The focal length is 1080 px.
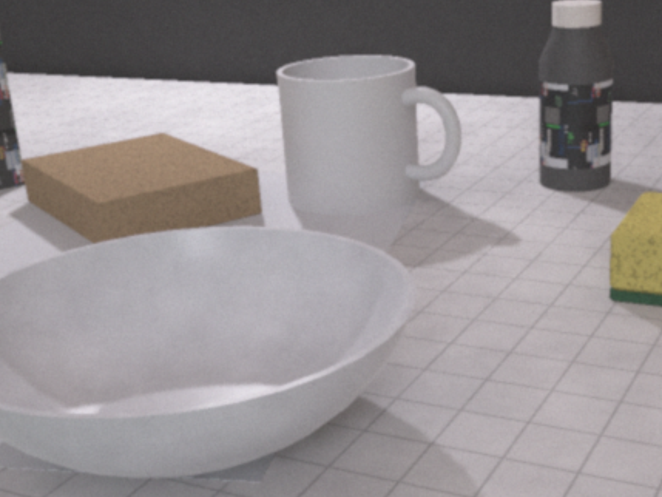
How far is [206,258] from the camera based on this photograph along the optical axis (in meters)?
0.495

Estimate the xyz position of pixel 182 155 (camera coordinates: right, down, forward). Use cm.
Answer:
(-9.7, -6.1, 71.5)

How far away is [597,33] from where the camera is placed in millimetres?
659

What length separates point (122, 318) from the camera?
1.576 feet

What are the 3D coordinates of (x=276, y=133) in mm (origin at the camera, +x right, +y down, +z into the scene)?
(-44, -94, 887)

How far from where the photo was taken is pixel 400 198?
2.211ft

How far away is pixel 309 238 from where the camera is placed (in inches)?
18.93

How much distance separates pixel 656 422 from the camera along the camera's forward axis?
1.309 feet

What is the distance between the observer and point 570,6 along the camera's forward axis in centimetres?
65.1

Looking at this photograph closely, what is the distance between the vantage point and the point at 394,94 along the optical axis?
0.652 meters

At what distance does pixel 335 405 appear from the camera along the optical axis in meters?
0.365
